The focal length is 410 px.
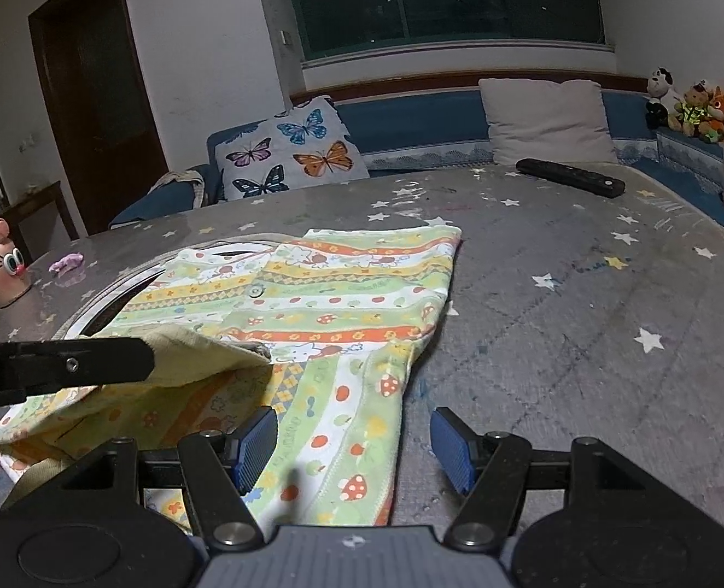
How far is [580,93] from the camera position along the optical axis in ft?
5.025

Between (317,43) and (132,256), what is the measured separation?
2477 mm

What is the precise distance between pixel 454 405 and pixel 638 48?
8.820ft

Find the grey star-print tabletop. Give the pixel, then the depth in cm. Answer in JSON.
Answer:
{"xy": [600, 288], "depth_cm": 27.5}

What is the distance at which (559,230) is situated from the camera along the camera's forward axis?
370 millimetres

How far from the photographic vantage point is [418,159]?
184.6cm

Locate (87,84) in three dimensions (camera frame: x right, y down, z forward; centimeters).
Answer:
(-191.4, -151.3, 209.6)

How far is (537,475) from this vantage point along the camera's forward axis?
0.078 m

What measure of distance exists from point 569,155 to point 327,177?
106.7 cm

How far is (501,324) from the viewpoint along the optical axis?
26.0cm

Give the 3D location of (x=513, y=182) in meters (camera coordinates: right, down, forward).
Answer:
(0.209, -0.155, 0.519)

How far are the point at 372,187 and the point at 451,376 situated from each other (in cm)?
41.3

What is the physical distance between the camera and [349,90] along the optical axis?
2115 mm

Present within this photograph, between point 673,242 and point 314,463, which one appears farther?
point 673,242

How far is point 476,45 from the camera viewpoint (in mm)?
2139

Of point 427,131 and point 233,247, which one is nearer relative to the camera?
point 233,247

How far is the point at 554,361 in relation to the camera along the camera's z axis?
8.67 inches
